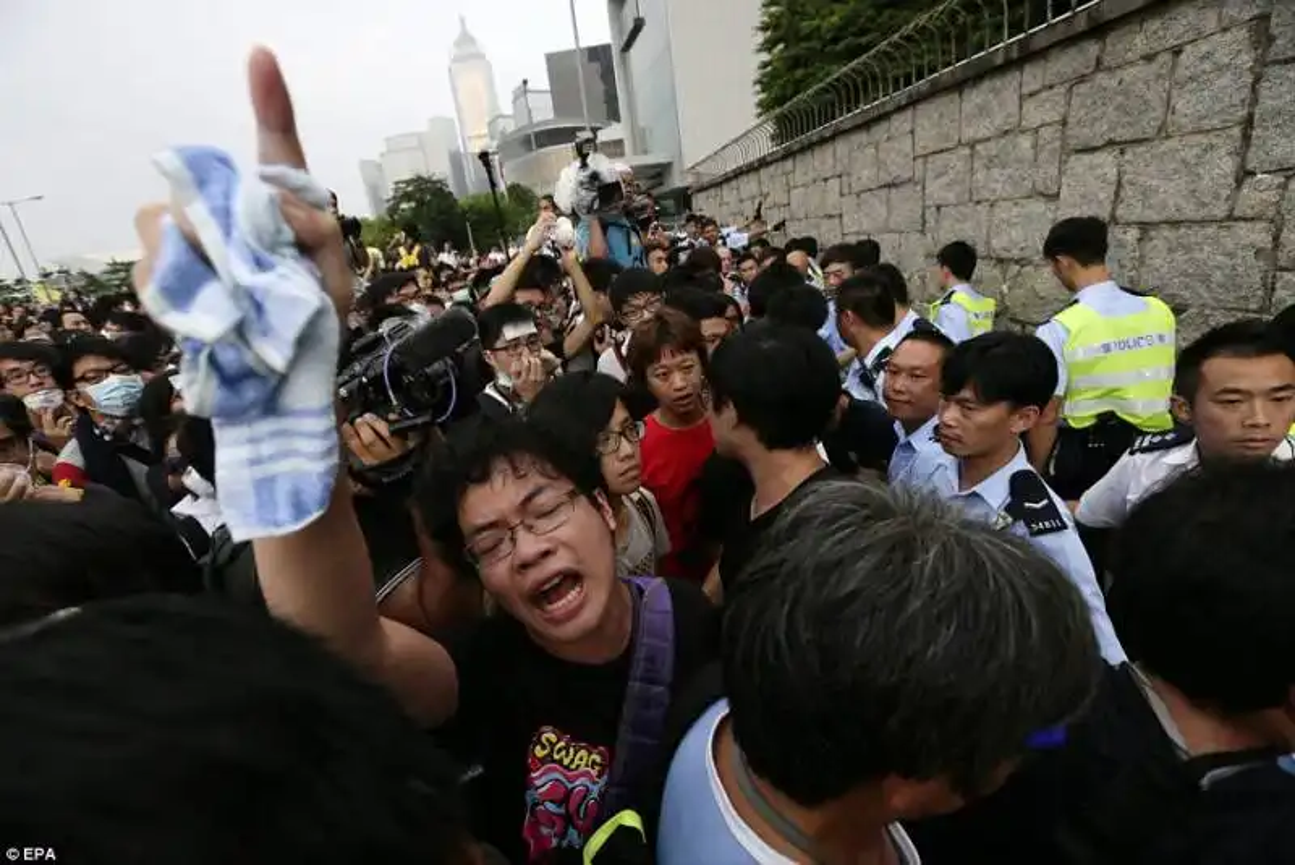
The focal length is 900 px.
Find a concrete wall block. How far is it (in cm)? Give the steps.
Pixel: (1180, 178)
Edges: (1116, 204), (1240, 157)
Size in pixels = sqrt((1240 - 1116)^2 + (204 - 157)^2) = 133 px
Actual size ≈ 39.1 cm
Depth = focal length * actual size / size in pixels = 900 * 39.1 / 133 = 264.6 cm
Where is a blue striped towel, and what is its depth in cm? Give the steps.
Pixel: (251, 339)
Edges: (209, 148), (287, 530)
Size in pixels = sqrt((287 - 209)^2 + (530 - 148)^2) = 390 px
Actual size ≈ 30.8 cm
Depth = focal length * actual size / size in pixels = 900 * 30.8 / 390 = 71.1 cm
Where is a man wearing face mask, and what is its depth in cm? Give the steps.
Pixel: (104, 421)
Edges: (93, 337), (115, 491)
Size in pixels = sqrt((115 - 93)^2 + (491 - 337)^2) = 156 px
Actual size ≈ 42.5 cm
Depth = focal length * actual size / size in pixels = 900 * 42.5 / 156 = 245.2 cm
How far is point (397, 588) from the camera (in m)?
1.288
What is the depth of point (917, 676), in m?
0.815
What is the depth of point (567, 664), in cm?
120.8
